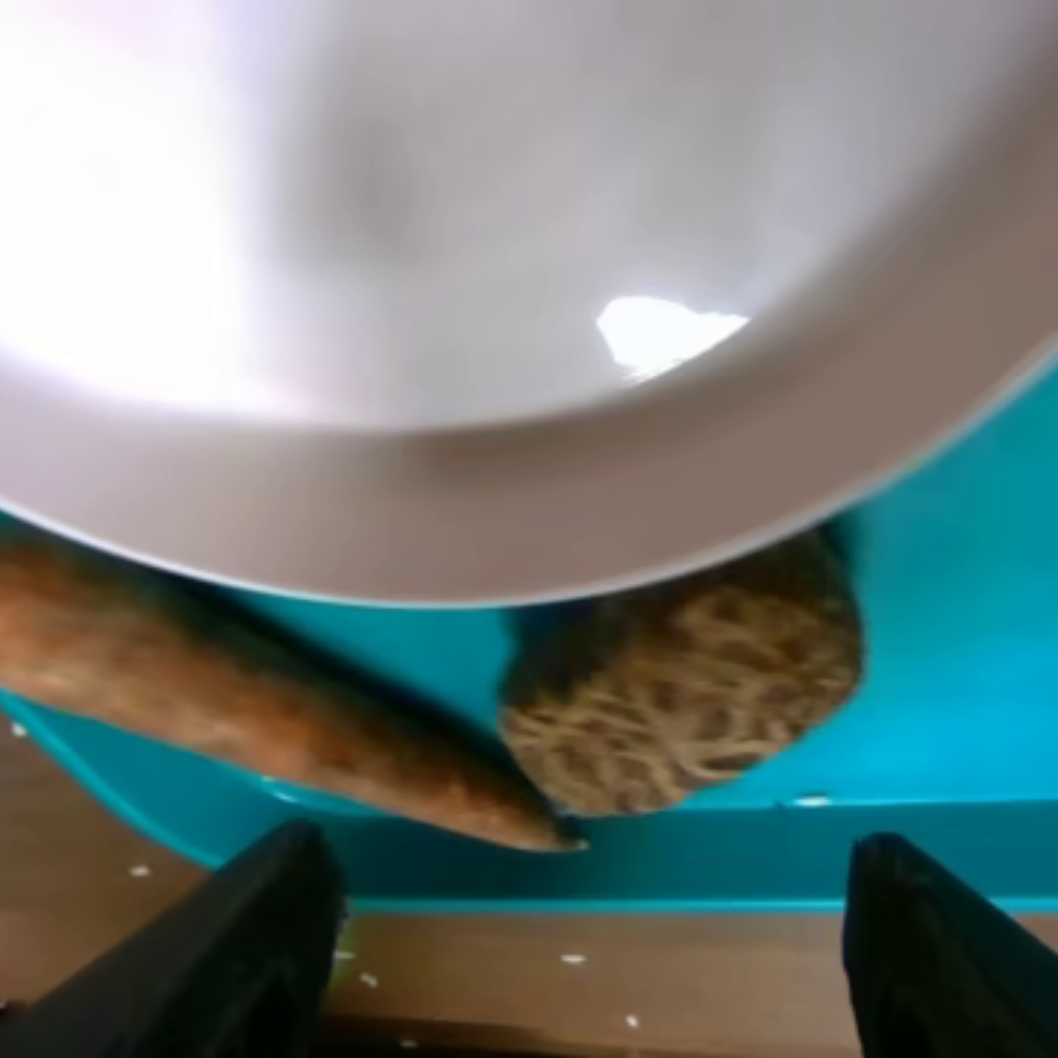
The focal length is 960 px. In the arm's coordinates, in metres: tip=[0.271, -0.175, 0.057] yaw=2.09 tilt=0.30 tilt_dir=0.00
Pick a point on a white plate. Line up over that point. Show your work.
White plate: at (451, 304)
Where the gripper would land: (635, 590)
Gap right in the image ≈ -0.026 m
Gap up in the image ≈ 0.032 m
Image right, in the arm's axes = (cos(yaw), sin(yaw)) = (cos(2.09), sin(2.09)) = (-0.496, 0.868)
Image up, in the arm's axes = (-sin(yaw), cos(yaw)) = (-0.868, -0.496)
Move = gap right · image right + gap up · image up = -0.026 · (-0.496, 0.868) + 0.032 · (-0.868, -0.496) = (-0.015, -0.038) m
Goal = tip + move = (0.271, -0.175) + (-0.015, -0.038) = (0.256, -0.213) m
Length of the move = √((-0.015)² + (-0.038)²) = 0.041 m
Lined up to begin with (within 0.02 m)? 0.041 ≥ 0.02, so no
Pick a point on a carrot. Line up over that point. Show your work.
Carrot: at (77, 630)
Where the gripper would land: (635, 590)
Gap right in the image ≈ -0.088 m
Gap up in the image ≈ -0.022 m
Image right, in the arm's axes = (cos(yaw), sin(yaw)) = (cos(2.09), sin(2.09)) = (-0.496, 0.868)
Image up, in the arm's axes = (-sin(yaw), cos(yaw)) = (-0.868, -0.496)
Move = gap right · image right + gap up · image up = -0.088 · (-0.496, 0.868) + (-0.022) · (-0.868, -0.496) = (0.063, -0.065) m
Goal = tip + move = (0.271, -0.175) + (0.063, -0.065) = (0.334, -0.240) m
Length of the move = √(0.063² + (-0.065)²) = 0.091 m
Lined up to begin with (within 0.02 m)? 0.091 ≥ 0.02, so no
